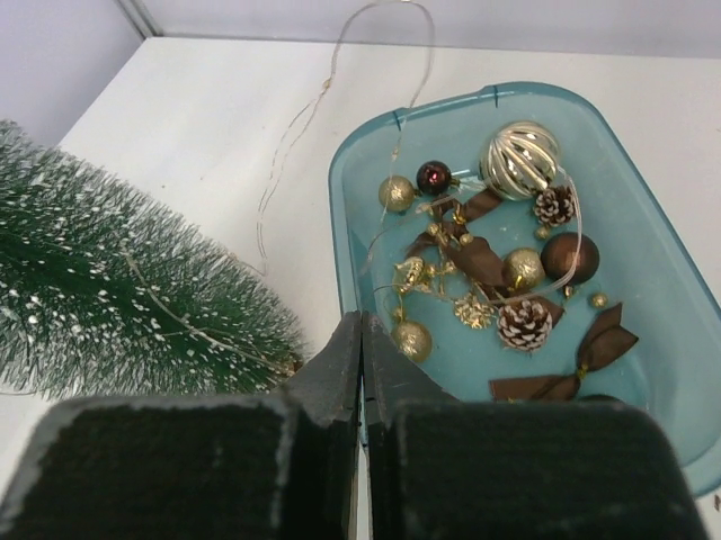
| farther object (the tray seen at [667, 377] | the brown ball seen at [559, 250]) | The brown ball |
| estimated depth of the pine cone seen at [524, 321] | 35.3 centimetres |
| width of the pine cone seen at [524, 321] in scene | 4.1 centimetres |
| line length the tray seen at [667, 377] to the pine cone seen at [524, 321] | 11.0 centimetres |
